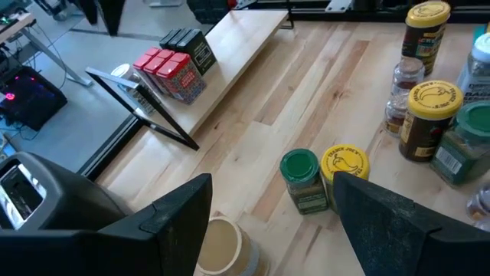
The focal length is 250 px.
1. The yellow-lidded jar at x=436, y=96 is how far from the camera in metres?
0.267 m
2. distance the yellow-lidded jar at x=436, y=96 and the green-lidded jar at x=300, y=167
Report lengths in metres.
0.167 m
3. narrower than 0.05 m, the green-lidded jar at x=300, y=167? Write 1 for yes and 0 for no.
1
4. For a two-finger grasp, how wide is the yellow-lidded jar at x=436, y=96 in metres?
0.045 m
